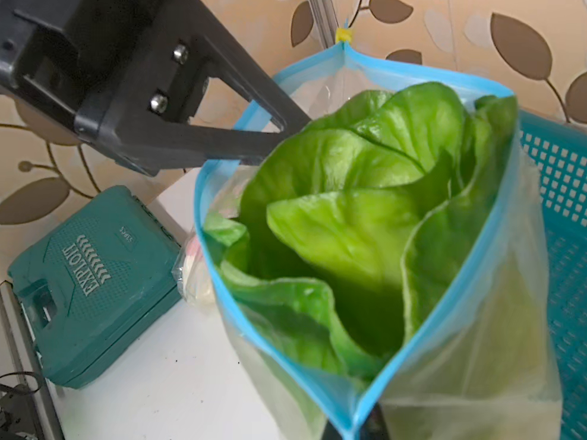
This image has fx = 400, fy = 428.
Depth check: which is nearer the camera, the spot at column 394, row 414 or the spot at column 105, row 432? Answer in a sentence.
Answer: Comparing the spot at column 394, row 414 and the spot at column 105, row 432, the smaller distance from the camera belongs to the spot at column 394, row 414.
I'm wondering how far the spot at column 394, row 414 is from the spot at column 171, row 222. (in centimeters) Roughly is fine. Answer in a sentence.
Answer: The real-world distance between the spot at column 171, row 222 and the spot at column 394, row 414 is approximately 63cm.
What is the distance between the camera and the spot at column 407, row 27? (in centimeters) Roughly is fine. Answer in a sentence.
Answer: In this image, the depth of the spot at column 407, row 27 is roughly 67cm.
Depth of the spot at column 171, row 222 from the viewer? (in centimeters) Roughly is fine. Answer in a sentence.
Answer: The scene depth at the spot at column 171, row 222 is 68cm.
Camera-to-spot at column 415, row 31 range? (in centimeters) Roughly is fine. Answer in a sentence.
Answer: By my estimate, the spot at column 415, row 31 is 66cm from the camera.
